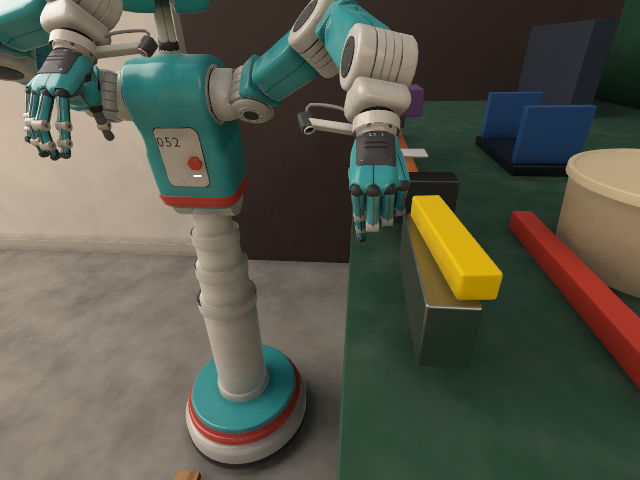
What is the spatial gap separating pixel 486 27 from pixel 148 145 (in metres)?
1.446

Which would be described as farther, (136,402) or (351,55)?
(136,402)

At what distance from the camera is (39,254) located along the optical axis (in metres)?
2.261

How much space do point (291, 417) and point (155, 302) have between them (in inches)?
41.55

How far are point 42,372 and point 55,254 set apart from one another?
1111mm

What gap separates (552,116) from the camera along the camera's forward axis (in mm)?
543

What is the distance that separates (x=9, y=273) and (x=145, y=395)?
146.2 centimetres

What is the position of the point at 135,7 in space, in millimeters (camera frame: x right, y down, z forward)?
(-287, -362, 544)

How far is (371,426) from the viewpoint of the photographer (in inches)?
8.14

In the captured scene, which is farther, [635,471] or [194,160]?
[194,160]

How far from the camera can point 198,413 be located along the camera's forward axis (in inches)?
41.56

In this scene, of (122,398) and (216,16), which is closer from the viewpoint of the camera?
(122,398)

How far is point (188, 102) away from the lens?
0.626 metres

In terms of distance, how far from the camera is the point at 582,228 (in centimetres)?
32.6

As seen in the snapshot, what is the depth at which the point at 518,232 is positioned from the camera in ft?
1.299

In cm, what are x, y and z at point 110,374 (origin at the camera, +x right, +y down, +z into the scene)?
(-84.1, 54.0, 140.1)

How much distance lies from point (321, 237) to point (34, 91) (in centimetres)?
169.5

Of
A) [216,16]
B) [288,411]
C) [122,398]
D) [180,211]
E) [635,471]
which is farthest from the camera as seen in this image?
[216,16]

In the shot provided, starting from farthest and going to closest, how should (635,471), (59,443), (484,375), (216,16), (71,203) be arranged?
(71,203) > (216,16) > (59,443) > (484,375) > (635,471)

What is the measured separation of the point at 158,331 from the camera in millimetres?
1609

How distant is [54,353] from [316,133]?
1.534m

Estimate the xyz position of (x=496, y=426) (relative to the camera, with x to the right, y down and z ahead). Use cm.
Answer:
(10.4, 10.9, 20.5)

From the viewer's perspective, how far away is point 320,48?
1.539 feet
